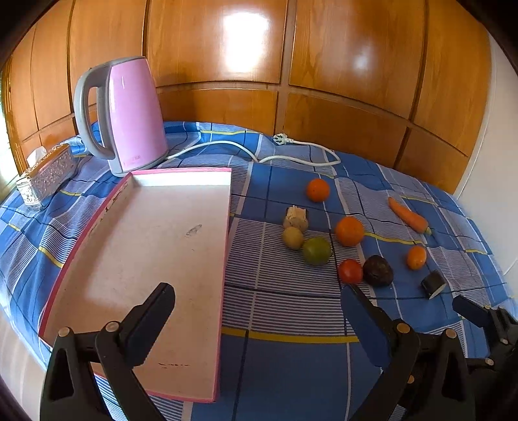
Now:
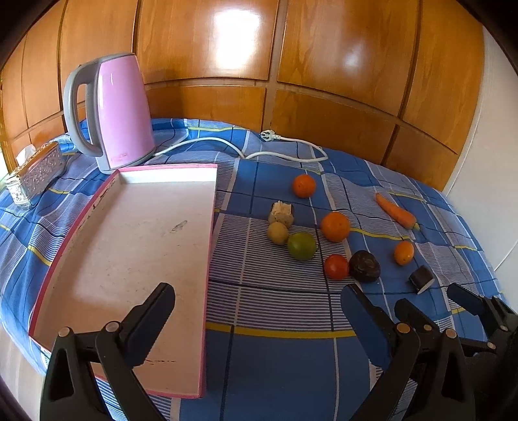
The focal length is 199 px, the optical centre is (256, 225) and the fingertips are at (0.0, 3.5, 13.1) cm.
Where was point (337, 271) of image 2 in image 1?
[351, 276]
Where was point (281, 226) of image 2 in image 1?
[295, 231]
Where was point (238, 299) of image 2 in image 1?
[253, 303]
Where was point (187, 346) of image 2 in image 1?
[201, 350]
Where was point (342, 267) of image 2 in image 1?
[356, 272]
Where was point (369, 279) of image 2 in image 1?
[383, 284]
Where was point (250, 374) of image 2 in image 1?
[264, 378]
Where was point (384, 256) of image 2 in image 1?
[397, 261]
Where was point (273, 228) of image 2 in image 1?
[288, 233]
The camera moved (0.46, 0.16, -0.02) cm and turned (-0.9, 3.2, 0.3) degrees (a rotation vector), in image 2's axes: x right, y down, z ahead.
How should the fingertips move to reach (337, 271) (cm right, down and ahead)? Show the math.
Same point in image 1: (351, 276)
Lens distortion: too large to triangulate
Depth by eye ≈ 20.0 cm
Right of the camera ≈ 8.8 cm
Down from the camera ≈ 5.0 cm
Offset = (right, down, depth) - fingertips = (8.8, 5.0, 20.0) - (0.0, 3.5, 13.1) = (8.8, 1.5, 6.9) cm
Between the fingers? no
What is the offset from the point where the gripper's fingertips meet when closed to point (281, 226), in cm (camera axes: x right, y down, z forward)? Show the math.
Same point in image 1: (295, 231)
Lens distortion: small
Without the rotation = (295, 231) rotated by (0.9, -3.2, -0.3) degrees = (284, 228)
Shift in x = 284 - 281 = 3 px, too small to triangulate
Depth by eye ≈ 23.4 cm
Right of the camera = (x - centre x) * depth / focal length = (281 - 256) * 23.4 / 199 = 2.9 cm
Down from the camera = (y - centre y) * depth / focal length = (226 - 225) * 23.4 / 199 = 0.1 cm
Offset = (right, down, depth) - fingertips = (2.9, 0.1, 23.4) - (0.0, 3.5, 13.1) = (2.9, -3.4, 10.3) cm
Between the fingers? no
